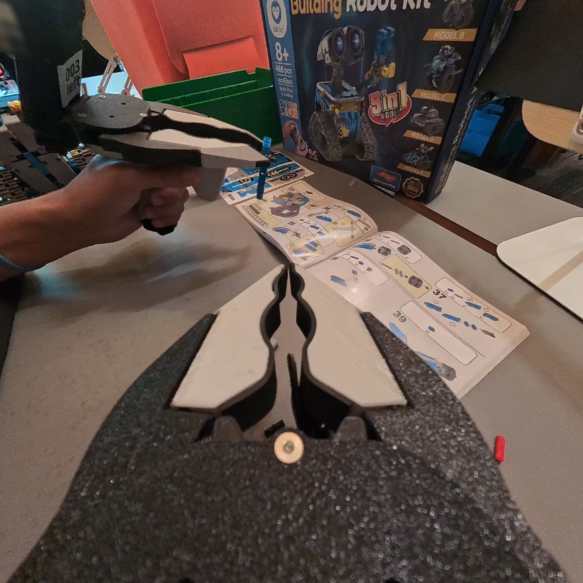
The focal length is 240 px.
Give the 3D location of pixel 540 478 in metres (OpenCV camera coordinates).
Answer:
(0.160, 0.120, 0.157)

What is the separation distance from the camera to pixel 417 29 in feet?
0.81

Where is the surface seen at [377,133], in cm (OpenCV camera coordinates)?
(12.1, -22.4, 34.5)

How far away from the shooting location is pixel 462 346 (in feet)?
0.71

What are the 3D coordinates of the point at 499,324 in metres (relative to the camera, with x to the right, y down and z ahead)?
(0.192, 0.030, 0.227)

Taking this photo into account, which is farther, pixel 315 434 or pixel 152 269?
pixel 152 269

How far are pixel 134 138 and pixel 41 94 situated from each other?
0.210ft

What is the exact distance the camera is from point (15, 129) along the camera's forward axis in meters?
0.28

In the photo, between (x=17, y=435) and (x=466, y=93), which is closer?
(x=17, y=435)

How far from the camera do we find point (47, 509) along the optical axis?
0.16 meters

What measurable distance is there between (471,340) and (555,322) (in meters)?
0.09

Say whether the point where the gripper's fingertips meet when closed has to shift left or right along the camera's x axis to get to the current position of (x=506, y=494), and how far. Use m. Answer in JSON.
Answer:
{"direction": "right", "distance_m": 0.043}

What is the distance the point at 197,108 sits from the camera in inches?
16.53

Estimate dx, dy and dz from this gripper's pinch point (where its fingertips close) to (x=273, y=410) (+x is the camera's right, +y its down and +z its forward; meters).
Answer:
(-0.013, 0.109, 0.042)

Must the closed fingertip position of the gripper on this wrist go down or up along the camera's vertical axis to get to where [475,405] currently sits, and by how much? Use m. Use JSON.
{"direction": "down", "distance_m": 0.102}

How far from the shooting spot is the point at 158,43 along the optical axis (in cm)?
51.7

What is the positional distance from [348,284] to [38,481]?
0.29m

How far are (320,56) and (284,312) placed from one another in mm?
362

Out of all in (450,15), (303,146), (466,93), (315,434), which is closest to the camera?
(315,434)

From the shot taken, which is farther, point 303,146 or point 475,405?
point 303,146

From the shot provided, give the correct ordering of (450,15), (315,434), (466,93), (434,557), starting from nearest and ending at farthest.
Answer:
1. (434,557)
2. (315,434)
3. (450,15)
4. (466,93)

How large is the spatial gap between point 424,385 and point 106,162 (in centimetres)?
28.8

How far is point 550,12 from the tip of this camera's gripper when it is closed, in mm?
303

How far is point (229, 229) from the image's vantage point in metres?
0.35

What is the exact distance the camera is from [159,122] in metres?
0.23

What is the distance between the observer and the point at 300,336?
0.770ft

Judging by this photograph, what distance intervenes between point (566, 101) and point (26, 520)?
494mm
